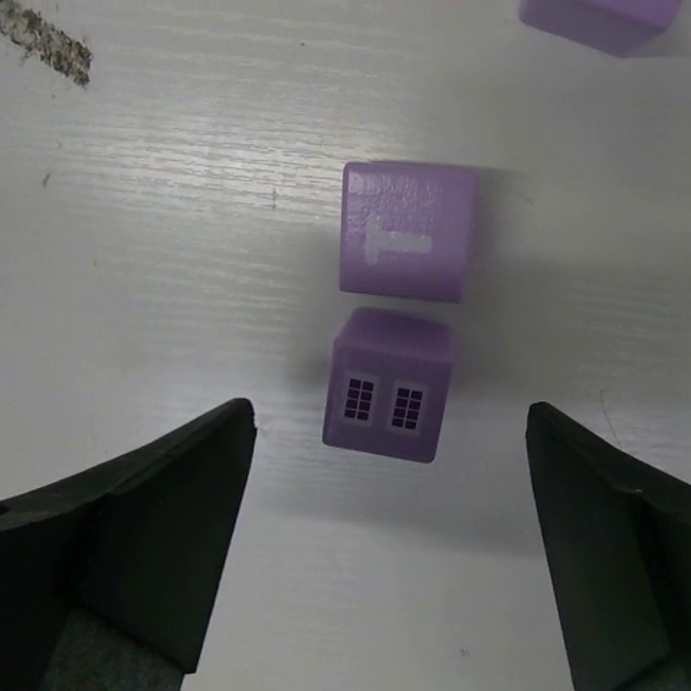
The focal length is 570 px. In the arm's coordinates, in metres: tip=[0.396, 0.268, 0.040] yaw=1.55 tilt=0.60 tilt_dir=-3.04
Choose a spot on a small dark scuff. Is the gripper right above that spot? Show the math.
Small dark scuff: pixel (25, 36)
Going straight down, the gripper lands at: (387, 413)
Gap right in the picture ≈ -0.097 m
Gap up in the picture ≈ 0.096 m
Picture right, in the arm's axes = (cos(yaw), sin(yaw)) = (cos(1.55), sin(1.55)) = (0.021, 1.000)
Picture up, in the arm's axes = (-sin(yaw), cos(yaw)) = (-1.000, 0.021)
Move = gap right * picture right + gap up * picture up = -0.097 * (0.021, 1.000) + 0.096 * (-1.000, 0.021) = (-0.098, -0.095) m
New position = tip + move = (0.396, 0.268) + (-0.098, -0.095) = (0.298, 0.173) m
Distance to move = sqrt((-0.098)^2 + (-0.095)^2) = 0.136 m
Lined up (within 0.02 m)? 0.136 >= 0.02, so no
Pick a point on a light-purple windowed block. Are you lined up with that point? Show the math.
Light-purple windowed block: pixel (616, 28)
Going straight down, the gripper lands at: (387, 413)
Gap right in the picture ≈ 0.050 m
Gap up in the picture ≈ 0.091 m
Picture right, in the arm's axes = (cos(yaw), sin(yaw)) = (cos(1.55), sin(1.55)) = (0.021, 1.000)
Picture up, in the arm's axes = (-sin(yaw), cos(yaw)) = (-1.000, 0.021)
Move = gap right * picture right + gap up * picture up = 0.050 * (0.021, 1.000) + 0.091 * (-1.000, 0.021) = (-0.090, 0.052) m
New position = tip + move = (0.396, 0.268) + (-0.090, 0.052) = (0.306, 0.320) m
Distance to move = sqrt((-0.090)^2 + 0.052^2) = 0.104 m
Lined up (within 0.02 m)? 0.104 >= 0.02, so no
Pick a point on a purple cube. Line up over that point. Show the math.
Purple cube: pixel (392, 359)
Going straight down, the gripper lands at: (387, 413)
Gap right in the picture ≈ 0.003 m
Gap up in the picture ≈ 0.018 m
Picture right, in the arm's axes = (cos(yaw), sin(yaw)) = (cos(1.55), sin(1.55)) = (0.021, 1.000)
Picture up, in the arm's axes = (-sin(yaw), cos(yaw)) = (-1.000, 0.021)
Move = gap right * picture right + gap up * picture up = 0.003 * (0.021, 1.000) + 0.018 * (-1.000, 0.021) = (-0.018, 0.003) m
New position = tip + move = (0.396, 0.268) + (-0.018, 0.003) = (0.378, 0.271) m
Distance to move = sqrt((-0.018)^2 + 0.003^2) = 0.018 m
Lined up to begin with (within 0.02 m)? 0.018 < 0.02, so yes
